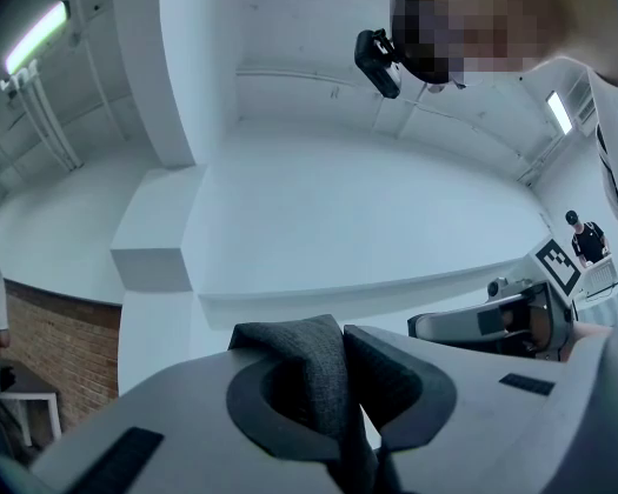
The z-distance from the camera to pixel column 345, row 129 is 1.60 metres.
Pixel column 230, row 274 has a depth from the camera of 0.83 metres.
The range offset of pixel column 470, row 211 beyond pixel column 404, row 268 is 0.32 metres.
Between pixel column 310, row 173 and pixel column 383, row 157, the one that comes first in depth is pixel column 310, row 173.
